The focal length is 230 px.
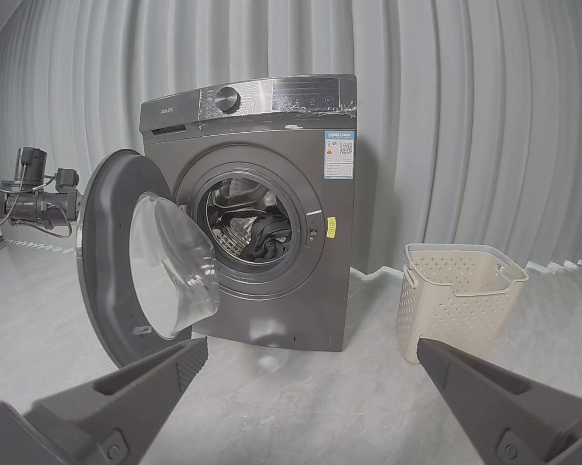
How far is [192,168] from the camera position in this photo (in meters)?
0.578

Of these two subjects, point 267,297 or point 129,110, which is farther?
point 129,110

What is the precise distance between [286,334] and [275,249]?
289 millimetres

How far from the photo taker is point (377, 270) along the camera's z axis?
1195 millimetres

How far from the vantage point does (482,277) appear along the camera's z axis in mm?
691

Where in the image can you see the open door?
(107, 260)

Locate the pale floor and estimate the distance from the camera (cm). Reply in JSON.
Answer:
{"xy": [307, 424], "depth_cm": 50.9}

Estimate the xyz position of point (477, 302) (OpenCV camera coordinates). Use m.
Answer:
(0.531, 0.205, 0.511)

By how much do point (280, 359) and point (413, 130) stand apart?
1.118m

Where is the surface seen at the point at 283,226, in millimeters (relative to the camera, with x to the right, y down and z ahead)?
(-24, -18, 726)

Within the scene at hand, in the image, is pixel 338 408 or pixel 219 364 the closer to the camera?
pixel 338 408

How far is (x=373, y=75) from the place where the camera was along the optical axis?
82.9 cm

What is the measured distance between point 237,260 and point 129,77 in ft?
4.056

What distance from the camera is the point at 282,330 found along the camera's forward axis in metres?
0.727

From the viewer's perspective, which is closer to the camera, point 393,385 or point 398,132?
point 393,385

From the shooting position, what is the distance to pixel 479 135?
2.715 feet

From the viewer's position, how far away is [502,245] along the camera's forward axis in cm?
99.2

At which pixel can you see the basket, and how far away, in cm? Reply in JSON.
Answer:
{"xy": [455, 294], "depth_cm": 50.5}

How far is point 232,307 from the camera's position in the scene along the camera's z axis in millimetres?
729

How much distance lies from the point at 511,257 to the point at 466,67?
1.107m
